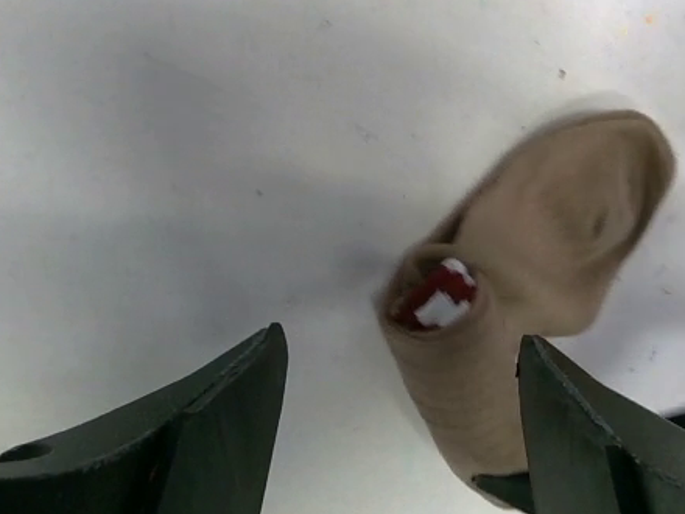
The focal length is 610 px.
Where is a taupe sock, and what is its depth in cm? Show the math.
Position in the image: (544, 234)
Opposite edges: (429, 429), (588, 117)
Apparent span = sqrt((588 - 429)^2 + (429 - 117)^2) = 350 px
Physical span ≈ 12.6 cm
Distance from the camera = focal length * physical span / apparent span = 610 * 12.6 / 350 = 22.0 cm
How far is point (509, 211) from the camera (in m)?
0.21
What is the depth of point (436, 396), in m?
0.20
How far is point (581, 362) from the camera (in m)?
0.29
